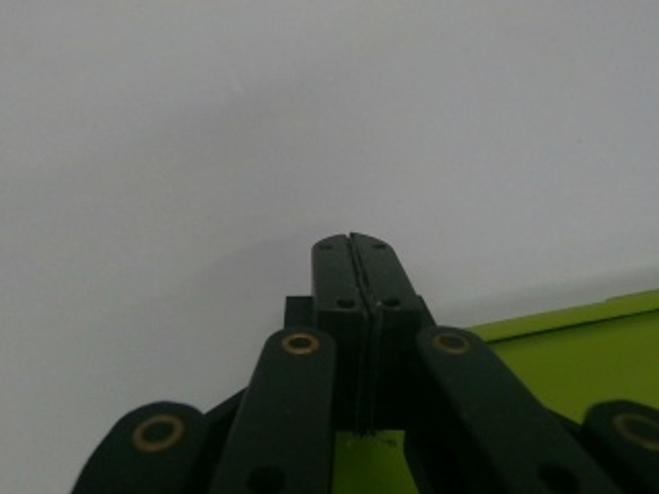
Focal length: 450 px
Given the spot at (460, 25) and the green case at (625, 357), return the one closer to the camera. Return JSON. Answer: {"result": "green case at (625, 357)"}
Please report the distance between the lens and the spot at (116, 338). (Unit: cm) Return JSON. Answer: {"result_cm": 11.2}
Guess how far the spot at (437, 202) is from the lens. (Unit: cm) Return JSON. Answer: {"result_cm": 13.4}
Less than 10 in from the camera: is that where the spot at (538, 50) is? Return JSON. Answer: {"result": true}
